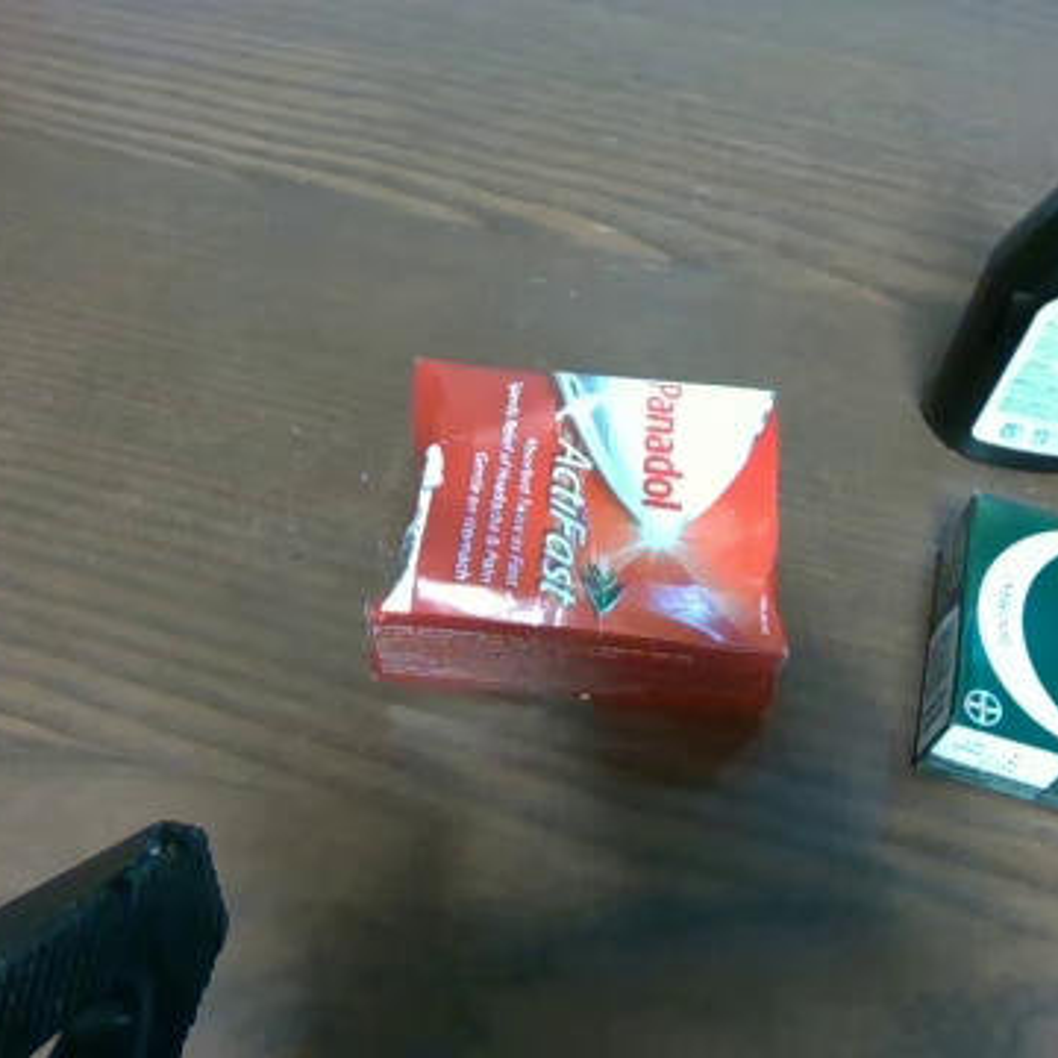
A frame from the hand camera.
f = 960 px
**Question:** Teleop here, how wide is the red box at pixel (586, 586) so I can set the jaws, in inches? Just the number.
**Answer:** 3.0

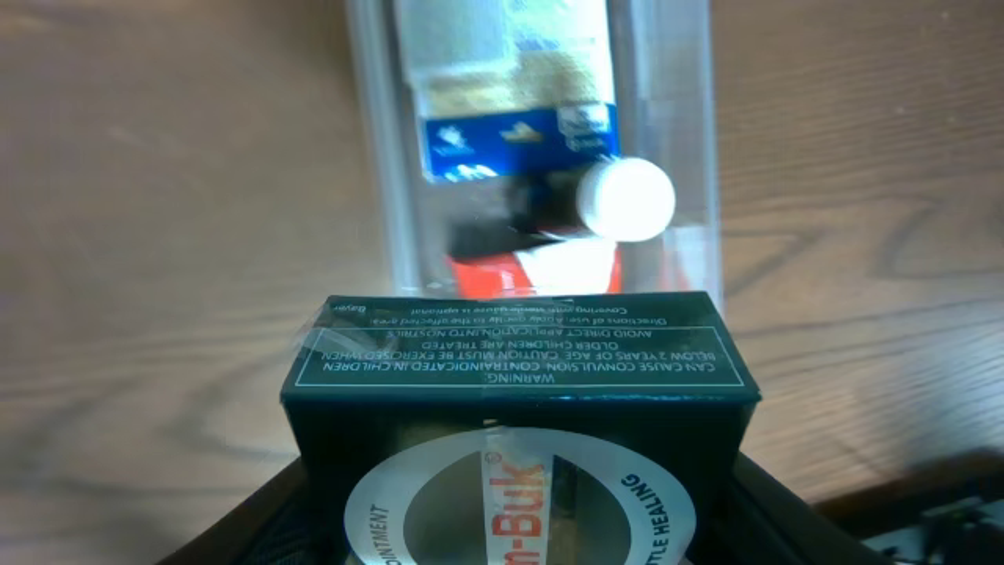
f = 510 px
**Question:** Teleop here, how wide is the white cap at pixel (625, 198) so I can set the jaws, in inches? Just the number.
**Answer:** 1.4

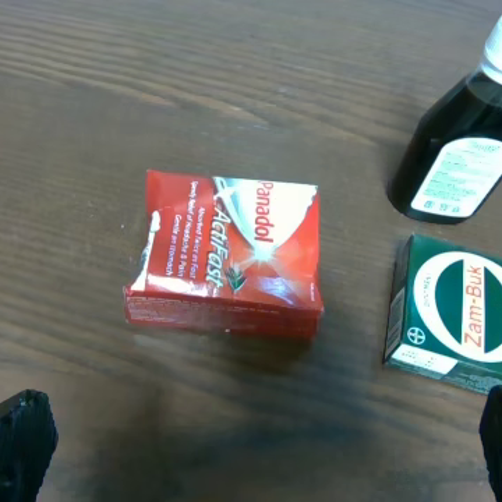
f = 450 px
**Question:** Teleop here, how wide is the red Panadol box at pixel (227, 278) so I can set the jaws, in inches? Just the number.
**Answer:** 3.0

